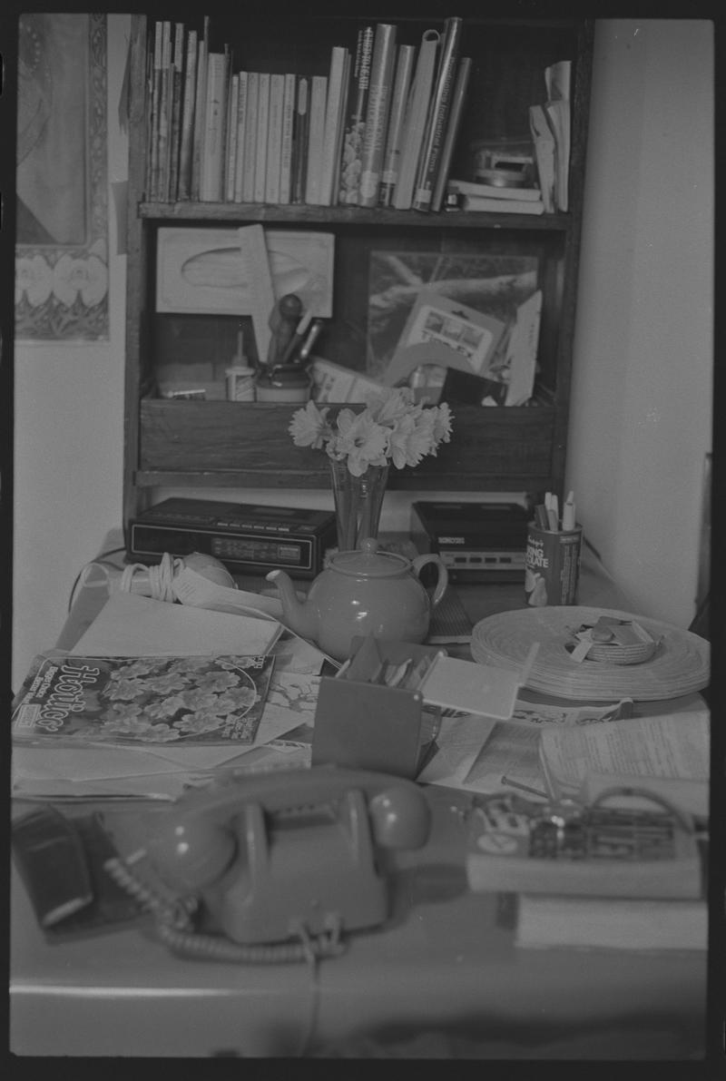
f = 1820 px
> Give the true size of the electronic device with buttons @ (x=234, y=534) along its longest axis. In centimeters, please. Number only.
26.3
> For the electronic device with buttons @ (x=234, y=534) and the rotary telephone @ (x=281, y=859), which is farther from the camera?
electronic device with buttons
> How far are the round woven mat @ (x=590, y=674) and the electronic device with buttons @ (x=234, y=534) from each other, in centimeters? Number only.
59.6
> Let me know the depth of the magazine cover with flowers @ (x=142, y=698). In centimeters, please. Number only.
182.3
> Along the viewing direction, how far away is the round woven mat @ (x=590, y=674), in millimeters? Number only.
1895
